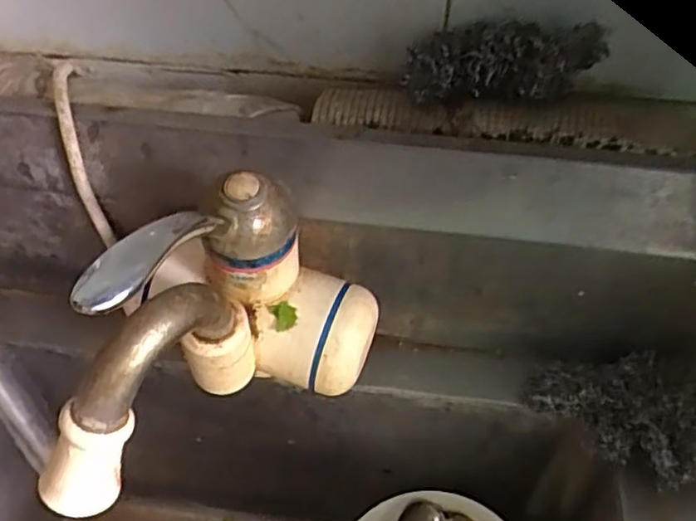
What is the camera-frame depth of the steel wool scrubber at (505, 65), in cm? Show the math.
Edges: (406, 60), (609, 55)
Physical size parallel to the image plane ~ 12.3 cm
Size in the image = sqrt((609 - 406)**2 + (60 - 55)**2) = 203 px
Focal length ~ 660 px
Depth = focal length * physical size / size in the image = 660 * 12.3 / 203 = 40.0 cm
